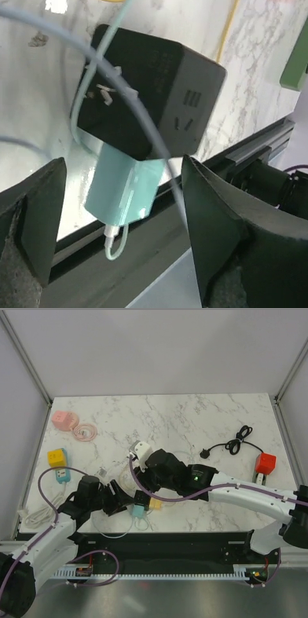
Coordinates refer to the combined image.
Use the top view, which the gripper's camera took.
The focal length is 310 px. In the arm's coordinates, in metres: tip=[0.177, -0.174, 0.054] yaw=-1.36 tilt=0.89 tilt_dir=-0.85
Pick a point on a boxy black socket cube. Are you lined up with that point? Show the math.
Boxy black socket cube: pixel (144, 103)
Where the gripper would land, going straight down: (58, 129)
Offset right in the picture: about 0.019 m
Offset up in the picture: about 0.025 m
Picture right, in the arm's axes = (cos(yaw), sin(yaw)) = (cos(-1.36), sin(-1.36)) = (0.209, -0.978)
Picture up, in the arm's axes = (-sin(yaw), cos(yaw)) = (0.978, 0.209)
Move = offset right * picture right + offset up * picture up = 0.019 * (0.209, -0.978) + 0.025 * (0.978, 0.209) = (0.028, -0.013) m
Goal = tip + move = (0.177, -0.174) + (0.028, -0.013) = (0.205, -0.187) m
Length of the move = sqrt(0.028^2 + (-0.013)^2) = 0.031 m
Lined up (within 0.02 m)? 0.031 >= 0.02, so no
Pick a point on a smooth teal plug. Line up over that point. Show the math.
Smooth teal plug: pixel (121, 189)
Where the gripper would land, going straight down: (58, 129)
Offset right in the picture: about 0.007 m
Offset up in the picture: about -0.024 m
Picture right, in the arm's axes = (cos(yaw), sin(yaw)) = (cos(-1.36), sin(-1.36)) = (0.209, -0.978)
Picture up, in the arm's axes = (-sin(yaw), cos(yaw)) = (0.978, 0.209)
Move = offset right * picture right + offset up * picture up = 0.007 * (0.209, -0.978) + (-0.024) * (0.978, 0.209) = (-0.022, -0.012) m
Goal = tip + move = (0.177, -0.174) + (-0.022, -0.012) = (0.155, -0.186) m
Length of the move = sqrt((-0.022)^2 + (-0.012)^2) = 0.025 m
Lined up to begin with (within 0.02 m)? 0.025 >= 0.02, so no
